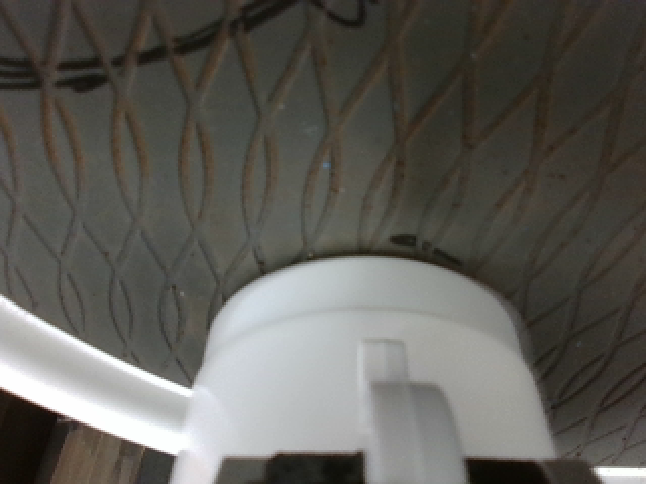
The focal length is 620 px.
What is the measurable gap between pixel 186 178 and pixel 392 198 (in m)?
0.033

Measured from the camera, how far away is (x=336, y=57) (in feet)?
0.259

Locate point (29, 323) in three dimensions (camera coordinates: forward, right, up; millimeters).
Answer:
(132, -65, -18)

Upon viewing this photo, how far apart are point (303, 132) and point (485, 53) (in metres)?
0.027

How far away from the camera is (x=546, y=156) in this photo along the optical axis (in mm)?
89

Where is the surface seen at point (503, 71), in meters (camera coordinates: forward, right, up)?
(0.079, 0.022, 0.021)

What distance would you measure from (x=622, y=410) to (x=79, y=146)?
13.0 cm

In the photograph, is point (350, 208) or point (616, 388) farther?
point (616, 388)

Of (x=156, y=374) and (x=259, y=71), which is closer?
(x=259, y=71)

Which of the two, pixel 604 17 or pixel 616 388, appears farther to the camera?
pixel 616 388

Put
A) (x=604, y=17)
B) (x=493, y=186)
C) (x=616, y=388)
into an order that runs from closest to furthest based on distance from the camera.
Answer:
(x=604, y=17)
(x=493, y=186)
(x=616, y=388)

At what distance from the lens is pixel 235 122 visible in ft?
0.290

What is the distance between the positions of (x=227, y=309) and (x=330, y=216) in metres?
0.033

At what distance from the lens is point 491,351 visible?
108 mm

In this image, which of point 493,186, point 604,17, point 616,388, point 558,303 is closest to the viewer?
point 604,17

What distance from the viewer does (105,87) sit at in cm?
8.5

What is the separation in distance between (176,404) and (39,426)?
377 millimetres

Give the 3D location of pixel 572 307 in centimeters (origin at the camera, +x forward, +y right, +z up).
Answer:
(11.6, 4.5, -1.3)

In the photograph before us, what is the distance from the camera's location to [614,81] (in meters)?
0.078

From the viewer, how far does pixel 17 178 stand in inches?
3.96

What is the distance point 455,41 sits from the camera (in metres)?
0.076

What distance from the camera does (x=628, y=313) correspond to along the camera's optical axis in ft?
0.381

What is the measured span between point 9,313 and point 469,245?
9.5cm
